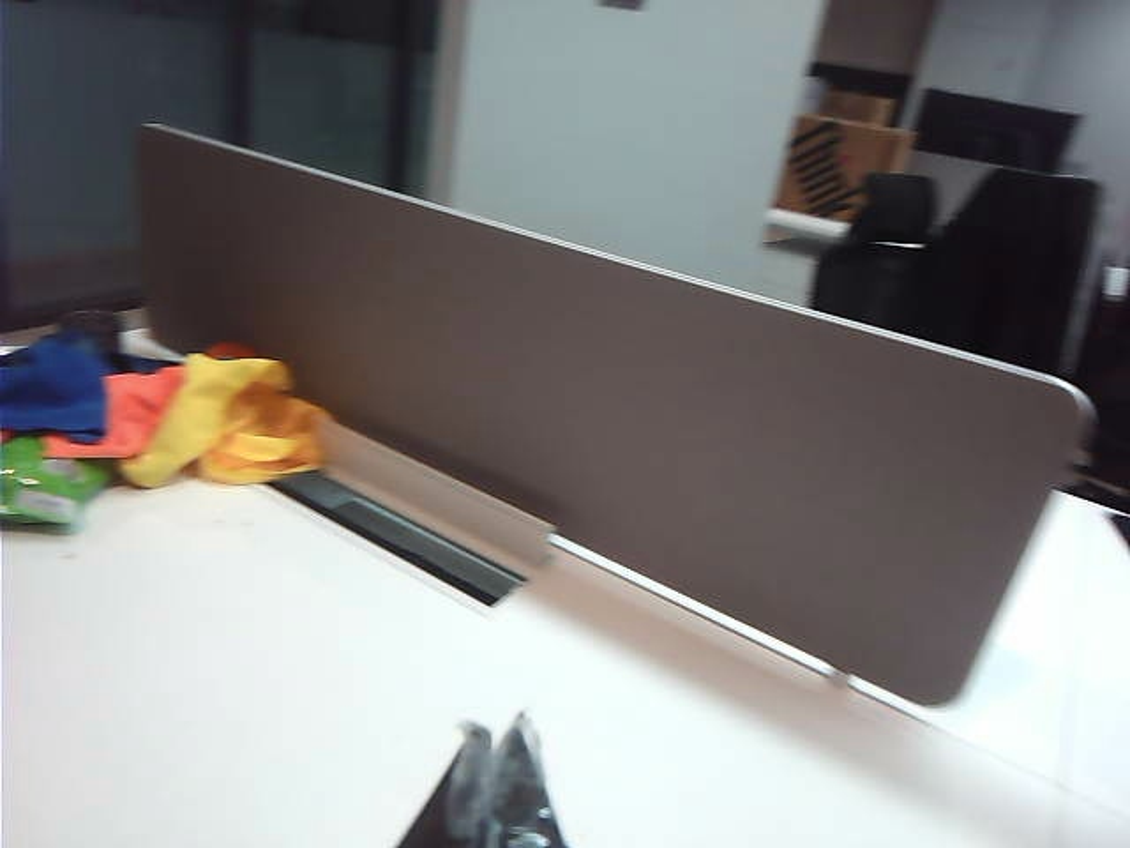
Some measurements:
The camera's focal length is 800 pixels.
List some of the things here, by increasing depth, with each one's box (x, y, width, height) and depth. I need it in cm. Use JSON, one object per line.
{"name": "brown desk divider", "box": [139, 127, 950, 576], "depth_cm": 70.0}
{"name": "green plastic package", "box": [0, 436, 111, 89], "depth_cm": 80.2}
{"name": "blue cloth", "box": [0, 332, 111, 111], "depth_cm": 88.1}
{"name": "red cloth", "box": [44, 366, 140, 92], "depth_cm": 94.7}
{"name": "yellow cloth", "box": [120, 355, 203, 133], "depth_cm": 98.0}
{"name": "blue cloth", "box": [106, 353, 74, 22], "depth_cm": 104.2}
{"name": "black office chair", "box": [812, 173, 124, 159], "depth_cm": 189.9}
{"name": "black office chair", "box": [906, 170, 192, 203], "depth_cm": 240.8}
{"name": "cardboard box", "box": [775, 115, 141, 106], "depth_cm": 359.5}
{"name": "black monitor", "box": [915, 88, 164, 85], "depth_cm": 373.6}

